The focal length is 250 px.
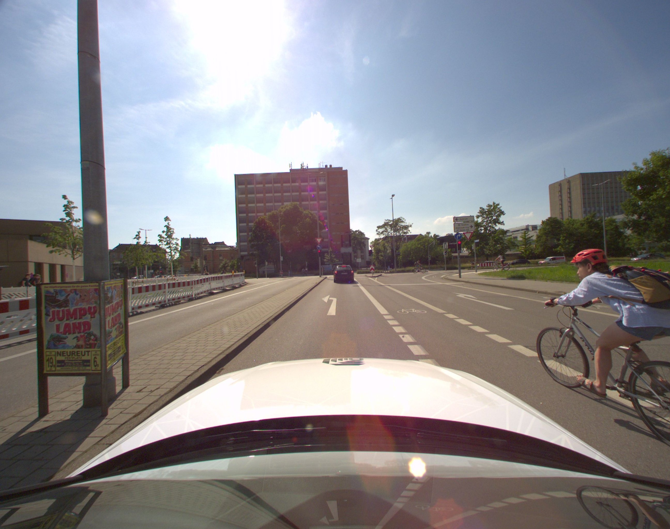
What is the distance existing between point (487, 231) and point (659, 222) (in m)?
35.8

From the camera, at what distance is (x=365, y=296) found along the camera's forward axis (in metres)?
11.9

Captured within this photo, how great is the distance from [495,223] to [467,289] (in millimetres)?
56728

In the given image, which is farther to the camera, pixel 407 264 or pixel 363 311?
pixel 407 264

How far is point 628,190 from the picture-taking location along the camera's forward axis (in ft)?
73.7

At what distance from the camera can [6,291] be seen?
16.9 metres

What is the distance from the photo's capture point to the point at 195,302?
12.1 metres

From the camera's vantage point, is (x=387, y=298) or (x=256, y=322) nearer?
(x=256, y=322)

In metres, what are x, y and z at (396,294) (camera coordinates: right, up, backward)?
(2.78, -1.52, -12.15)

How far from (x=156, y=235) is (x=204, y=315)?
15393mm

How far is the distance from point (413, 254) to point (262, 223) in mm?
39228

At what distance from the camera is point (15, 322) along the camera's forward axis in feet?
30.7

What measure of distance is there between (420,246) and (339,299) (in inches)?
1971

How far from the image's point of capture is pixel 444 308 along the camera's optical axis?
322 inches

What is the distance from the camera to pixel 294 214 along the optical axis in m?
67.5

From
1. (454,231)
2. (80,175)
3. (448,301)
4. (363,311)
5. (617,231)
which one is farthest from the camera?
(617,231)

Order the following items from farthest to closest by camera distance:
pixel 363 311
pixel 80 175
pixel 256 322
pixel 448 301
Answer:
pixel 448 301 > pixel 363 311 > pixel 256 322 > pixel 80 175

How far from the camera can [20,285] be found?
1810 cm

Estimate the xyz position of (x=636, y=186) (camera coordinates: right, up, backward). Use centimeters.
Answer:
(2590, 657, -2191)

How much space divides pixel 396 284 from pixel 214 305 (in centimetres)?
1234

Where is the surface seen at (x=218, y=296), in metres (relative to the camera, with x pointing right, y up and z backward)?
(-7.03, -1.91, -14.58)

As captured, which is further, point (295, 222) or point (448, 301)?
point (295, 222)

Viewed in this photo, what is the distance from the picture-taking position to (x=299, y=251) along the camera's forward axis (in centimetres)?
6826
